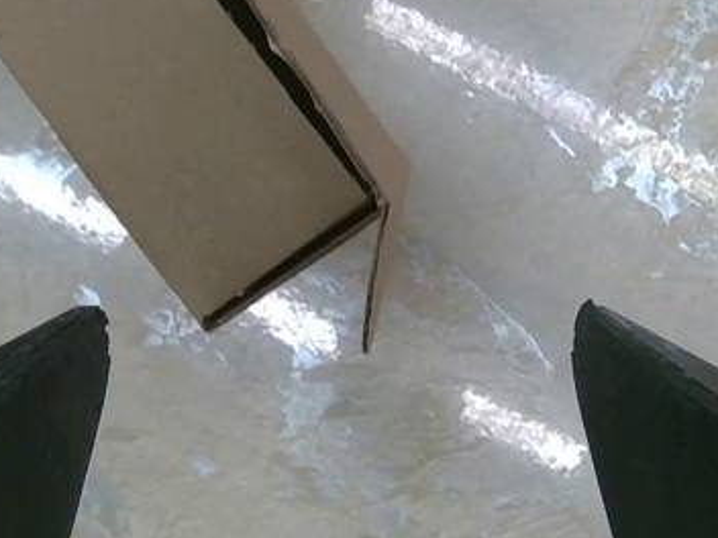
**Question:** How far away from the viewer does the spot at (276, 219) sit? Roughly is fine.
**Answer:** 7 in

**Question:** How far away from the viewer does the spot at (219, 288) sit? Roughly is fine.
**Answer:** 7 in

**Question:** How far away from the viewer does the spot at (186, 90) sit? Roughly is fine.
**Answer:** 7 in

